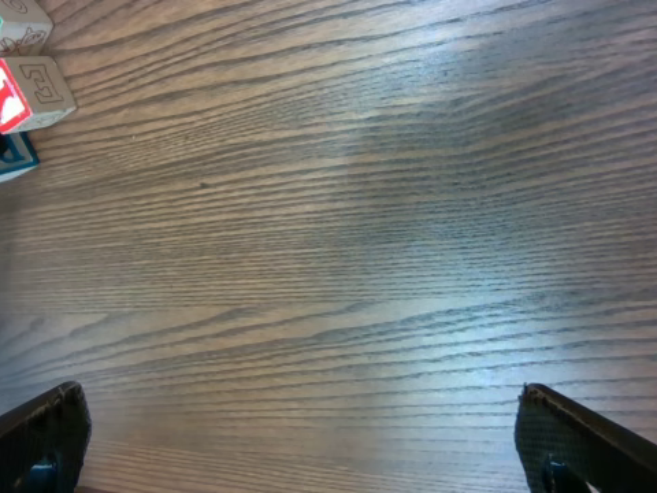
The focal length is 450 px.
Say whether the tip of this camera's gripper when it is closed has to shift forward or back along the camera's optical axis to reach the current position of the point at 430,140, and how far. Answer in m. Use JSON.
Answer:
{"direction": "forward", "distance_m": 0.099}

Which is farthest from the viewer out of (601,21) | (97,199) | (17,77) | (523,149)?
(97,199)

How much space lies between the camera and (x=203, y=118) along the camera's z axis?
22.1 cm

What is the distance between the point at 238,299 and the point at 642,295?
196 mm

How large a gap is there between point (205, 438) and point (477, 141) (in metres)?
0.27

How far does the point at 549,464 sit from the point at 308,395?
0.654 feet

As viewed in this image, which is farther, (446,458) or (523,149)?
(446,458)

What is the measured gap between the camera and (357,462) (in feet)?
0.92

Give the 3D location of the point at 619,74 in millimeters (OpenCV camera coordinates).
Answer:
(105, -62, 167)

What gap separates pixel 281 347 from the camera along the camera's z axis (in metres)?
0.26

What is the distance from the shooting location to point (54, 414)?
79 mm

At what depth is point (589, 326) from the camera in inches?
8.07

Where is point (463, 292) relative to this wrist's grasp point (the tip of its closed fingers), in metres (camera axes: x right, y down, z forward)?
(0.070, -0.013, 0.122)

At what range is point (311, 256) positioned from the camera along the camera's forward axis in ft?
0.77

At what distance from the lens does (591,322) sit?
20.4cm

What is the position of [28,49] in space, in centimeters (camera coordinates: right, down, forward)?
(-16.2, -10.6, 22.7)

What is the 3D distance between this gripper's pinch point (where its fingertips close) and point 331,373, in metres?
0.17

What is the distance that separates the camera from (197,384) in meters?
0.30

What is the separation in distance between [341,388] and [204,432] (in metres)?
0.12

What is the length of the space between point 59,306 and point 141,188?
0.14 m

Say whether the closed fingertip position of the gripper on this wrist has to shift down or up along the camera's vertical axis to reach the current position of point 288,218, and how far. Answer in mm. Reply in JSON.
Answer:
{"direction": "up", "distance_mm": 49}

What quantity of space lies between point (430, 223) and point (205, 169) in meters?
0.12

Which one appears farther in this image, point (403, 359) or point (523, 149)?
point (403, 359)

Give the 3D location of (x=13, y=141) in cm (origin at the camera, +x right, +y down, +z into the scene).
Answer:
(-18.6, -6.2, 24.7)

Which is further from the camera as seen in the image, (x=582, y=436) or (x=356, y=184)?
(x=356, y=184)

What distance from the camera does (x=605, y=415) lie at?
219 mm

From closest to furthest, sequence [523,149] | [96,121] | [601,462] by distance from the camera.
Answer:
[601,462] < [523,149] < [96,121]
